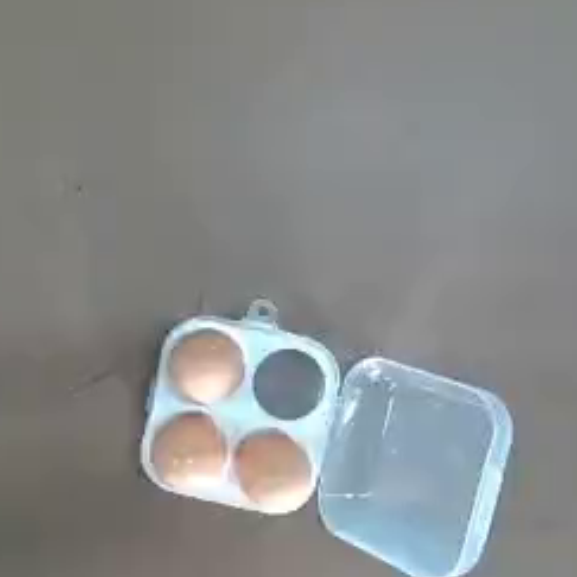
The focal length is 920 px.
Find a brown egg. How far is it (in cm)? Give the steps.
Pixel: (274, 471)
Edge pixels: (274, 430), (274, 511)
Size in pixels = 511 − 430 = 81 px
Real size ≈ 4.3 cm
Distance = focal length × real size ÷ size in pixels = 920 × 4.3 ÷ 81 = 48.8 cm
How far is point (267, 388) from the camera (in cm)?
52.5
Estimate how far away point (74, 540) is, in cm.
56.7
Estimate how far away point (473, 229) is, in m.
0.53
